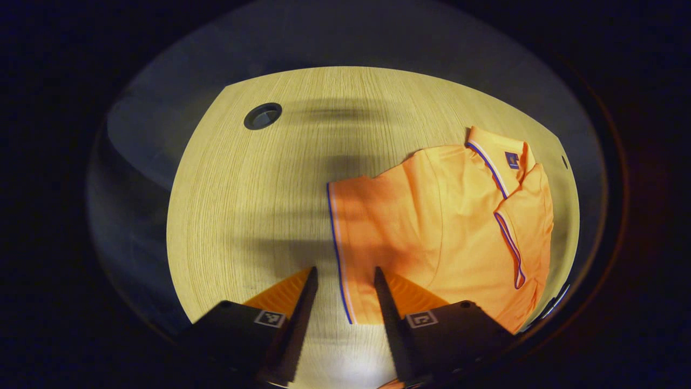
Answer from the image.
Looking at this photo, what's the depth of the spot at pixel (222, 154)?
Its depth is about 18.8 centimeters.
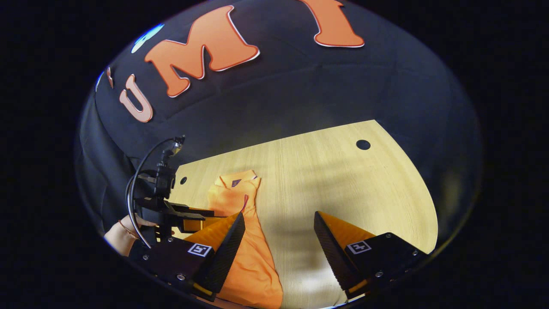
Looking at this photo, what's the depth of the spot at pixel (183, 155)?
Its depth is about 64.5 centimeters.
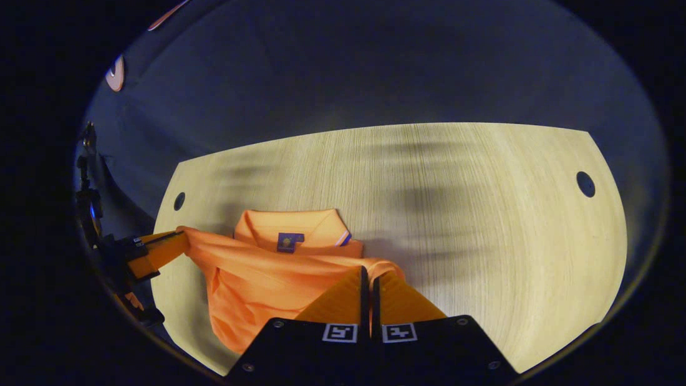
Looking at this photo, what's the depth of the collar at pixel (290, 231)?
Its depth is about 24.7 centimeters.
